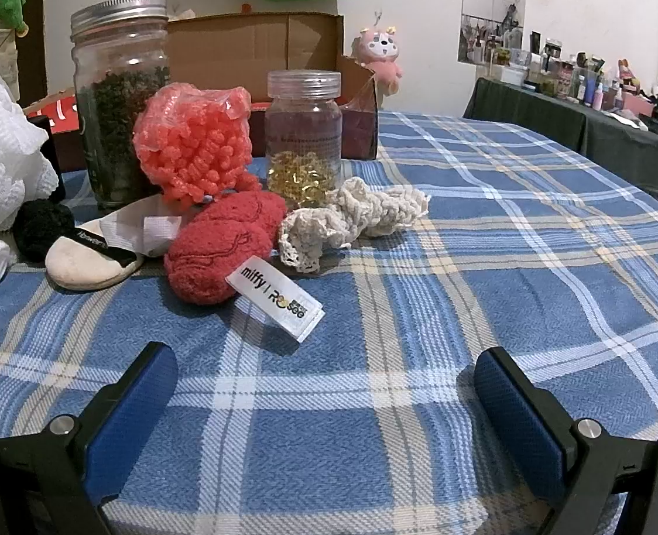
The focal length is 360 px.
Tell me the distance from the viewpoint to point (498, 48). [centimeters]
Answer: Depth: 110.9 cm.
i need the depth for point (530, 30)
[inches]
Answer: Roughly 42.5 in from the viewpoint.
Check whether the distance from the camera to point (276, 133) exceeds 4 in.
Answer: yes
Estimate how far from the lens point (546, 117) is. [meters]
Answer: The depth is 0.817 m.
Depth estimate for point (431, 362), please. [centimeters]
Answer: About 11.2 cm.
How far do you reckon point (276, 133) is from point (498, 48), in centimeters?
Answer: Estimated: 139.2 cm.
